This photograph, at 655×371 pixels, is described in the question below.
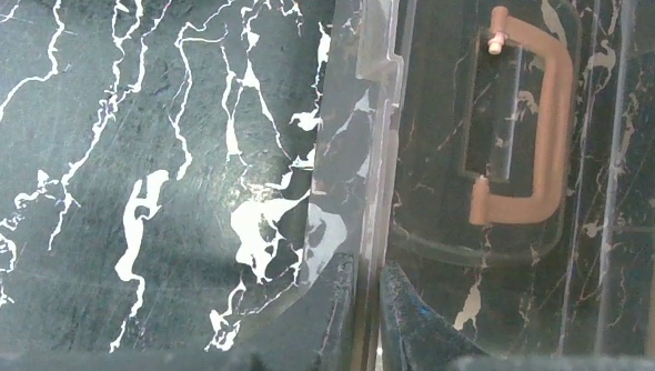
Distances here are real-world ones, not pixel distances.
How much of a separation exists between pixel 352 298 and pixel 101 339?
153 mm

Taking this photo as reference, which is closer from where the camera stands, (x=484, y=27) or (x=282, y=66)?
(x=282, y=66)

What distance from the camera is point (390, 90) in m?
0.15

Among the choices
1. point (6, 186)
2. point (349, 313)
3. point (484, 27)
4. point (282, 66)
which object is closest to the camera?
point (349, 313)

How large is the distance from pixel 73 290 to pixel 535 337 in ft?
0.81

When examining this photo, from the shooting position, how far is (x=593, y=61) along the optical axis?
295 mm

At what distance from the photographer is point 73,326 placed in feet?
0.71

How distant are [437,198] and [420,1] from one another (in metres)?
0.11

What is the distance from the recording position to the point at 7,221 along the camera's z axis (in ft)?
0.71

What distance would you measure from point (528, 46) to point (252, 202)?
0.617 ft

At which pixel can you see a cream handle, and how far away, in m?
(550,108), 0.284 m

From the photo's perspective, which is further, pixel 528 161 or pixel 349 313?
pixel 528 161

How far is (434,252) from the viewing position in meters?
0.26

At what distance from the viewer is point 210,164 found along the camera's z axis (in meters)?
0.24

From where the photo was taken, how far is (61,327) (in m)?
0.22

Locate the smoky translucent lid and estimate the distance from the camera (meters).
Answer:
[434, 74], 0.267 meters

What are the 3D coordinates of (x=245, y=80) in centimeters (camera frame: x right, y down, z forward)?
(-3.9, -5.1, 24.3)

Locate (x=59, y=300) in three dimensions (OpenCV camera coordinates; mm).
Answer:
(-116, 50, 217)

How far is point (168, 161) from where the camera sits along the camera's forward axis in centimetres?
23.2
